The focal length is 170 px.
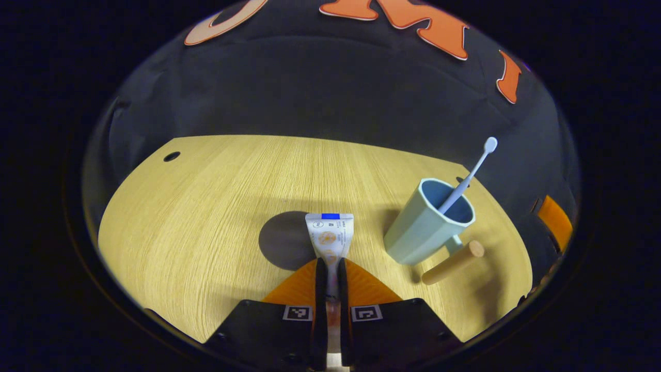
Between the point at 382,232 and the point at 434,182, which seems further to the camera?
the point at 382,232

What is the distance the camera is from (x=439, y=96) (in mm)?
300

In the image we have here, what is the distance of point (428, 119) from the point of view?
1.197 ft

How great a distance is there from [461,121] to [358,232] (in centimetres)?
49.3

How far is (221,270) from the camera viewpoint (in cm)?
16.5

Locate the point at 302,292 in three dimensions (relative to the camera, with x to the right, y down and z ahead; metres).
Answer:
(-0.017, 0.072, 0.084)

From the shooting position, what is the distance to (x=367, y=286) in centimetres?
9.0

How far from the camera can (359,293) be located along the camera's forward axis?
83mm

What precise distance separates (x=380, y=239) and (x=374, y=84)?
38.2 centimetres

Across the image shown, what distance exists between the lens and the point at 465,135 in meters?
0.39

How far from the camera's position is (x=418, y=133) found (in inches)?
16.18

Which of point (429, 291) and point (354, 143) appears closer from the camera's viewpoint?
point (429, 291)

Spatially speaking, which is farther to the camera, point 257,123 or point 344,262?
point 257,123

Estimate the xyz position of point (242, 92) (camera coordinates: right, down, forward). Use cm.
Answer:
(-22.8, -28.6, 31.2)

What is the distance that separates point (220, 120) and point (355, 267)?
529mm

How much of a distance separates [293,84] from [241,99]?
150 mm

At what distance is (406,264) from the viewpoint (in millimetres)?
218
